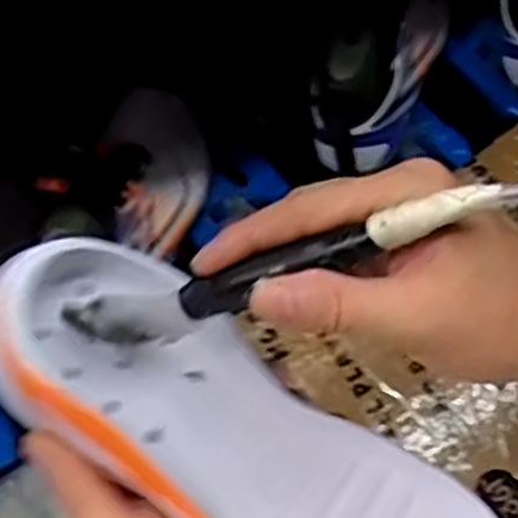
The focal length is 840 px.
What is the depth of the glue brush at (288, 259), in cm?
31.4
